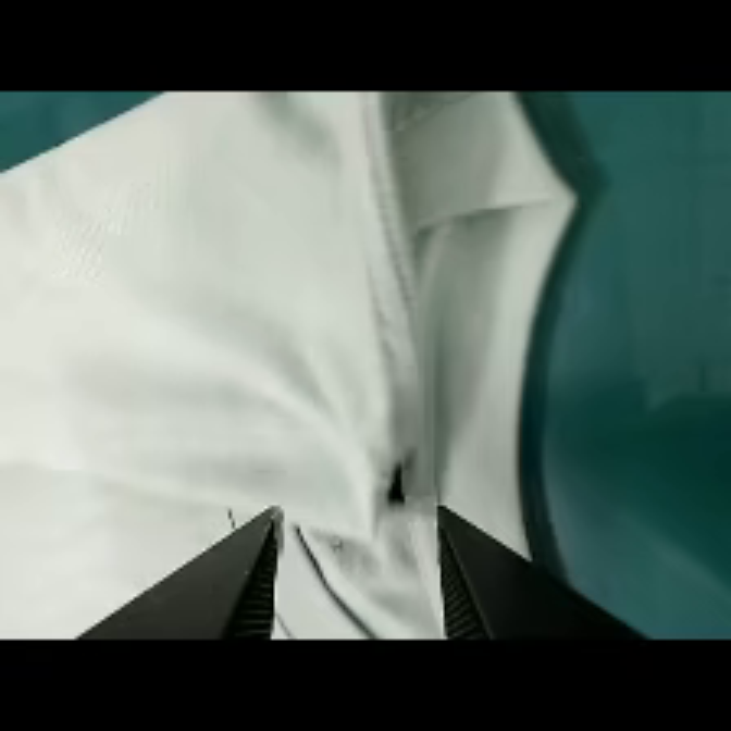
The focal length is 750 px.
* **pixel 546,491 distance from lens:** 0.200 meters
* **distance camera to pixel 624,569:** 0.195 meters
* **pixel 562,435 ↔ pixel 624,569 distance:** 0.038 meters
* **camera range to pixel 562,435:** 0.195 meters
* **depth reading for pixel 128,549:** 0.294 meters
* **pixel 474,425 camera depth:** 0.203 meters
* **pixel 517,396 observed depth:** 0.197 meters
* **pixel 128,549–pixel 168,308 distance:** 0.106 meters
